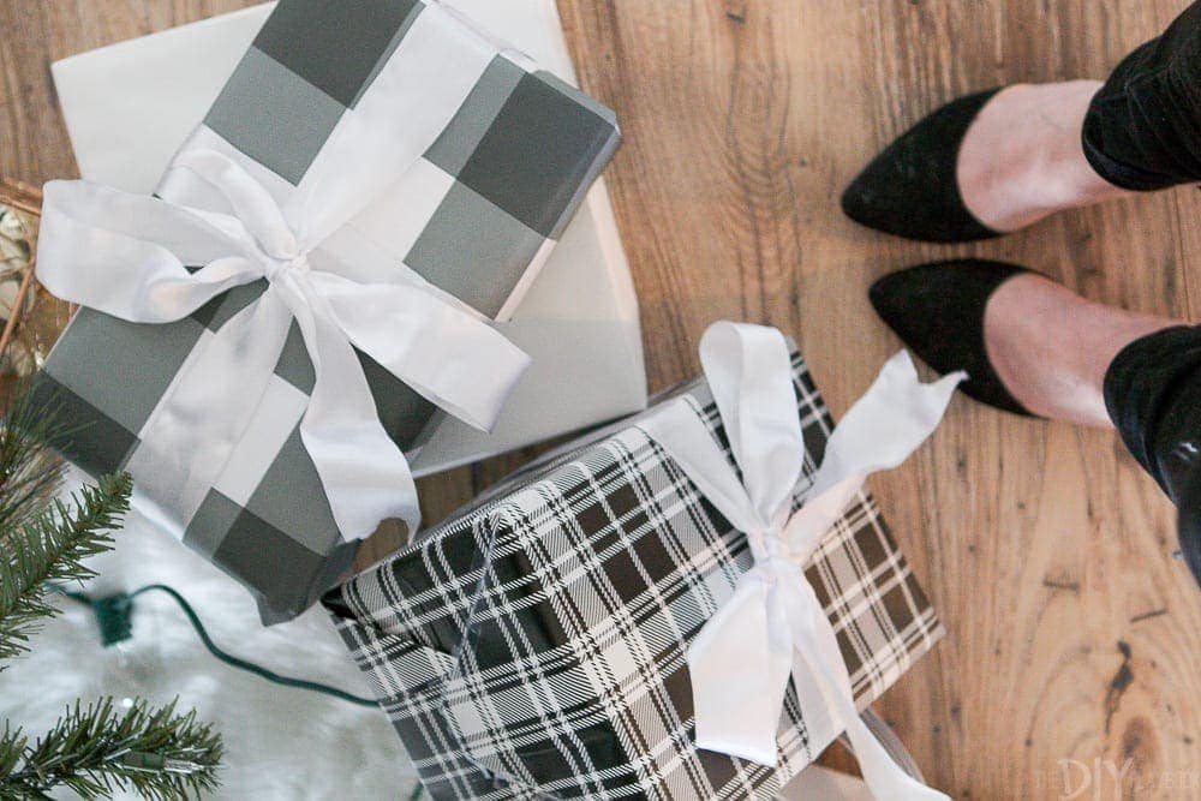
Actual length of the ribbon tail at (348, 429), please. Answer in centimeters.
approximately 15.2 cm
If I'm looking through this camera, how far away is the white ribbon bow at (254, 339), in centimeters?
approximately 81.5 cm
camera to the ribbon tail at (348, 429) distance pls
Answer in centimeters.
approximately 81.0 cm
